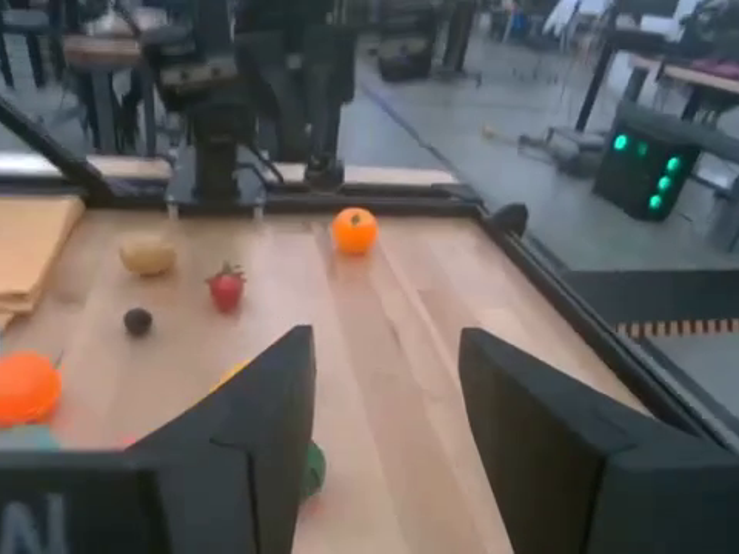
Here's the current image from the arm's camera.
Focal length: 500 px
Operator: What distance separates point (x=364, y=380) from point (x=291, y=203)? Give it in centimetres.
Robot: 32.5 cm.
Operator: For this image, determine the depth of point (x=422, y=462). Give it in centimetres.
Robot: 35.4 cm.
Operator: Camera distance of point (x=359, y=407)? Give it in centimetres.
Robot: 38.9 cm.
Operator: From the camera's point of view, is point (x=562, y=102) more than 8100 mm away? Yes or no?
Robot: No.
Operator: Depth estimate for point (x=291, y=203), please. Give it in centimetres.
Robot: 66.3 cm.
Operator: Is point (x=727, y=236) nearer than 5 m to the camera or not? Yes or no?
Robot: Yes.
